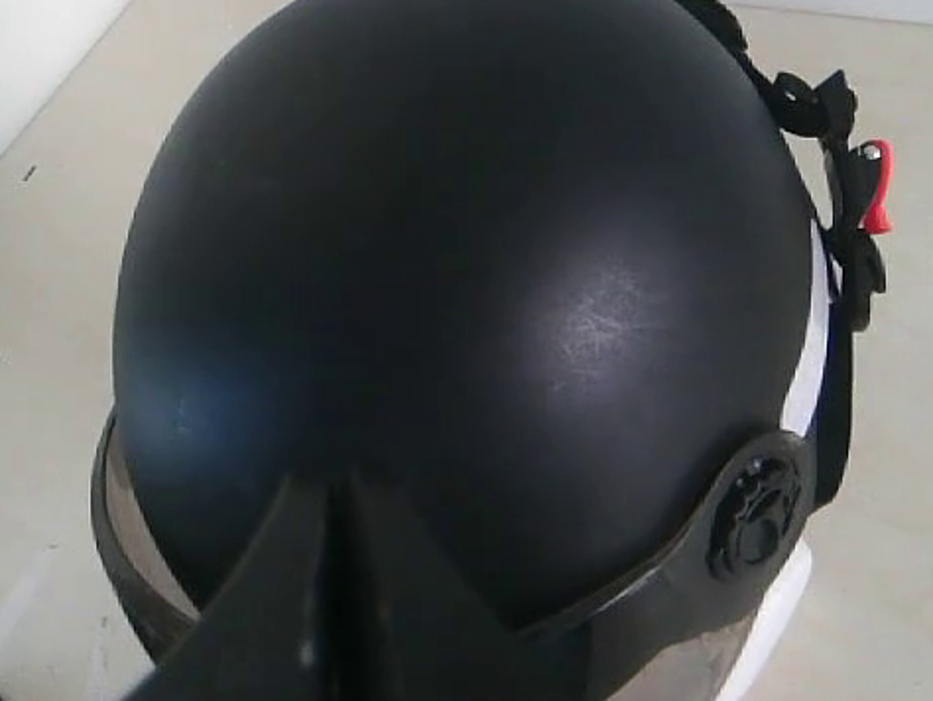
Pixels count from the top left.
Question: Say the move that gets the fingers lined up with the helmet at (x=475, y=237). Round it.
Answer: Right 3 cm; up 0 cm

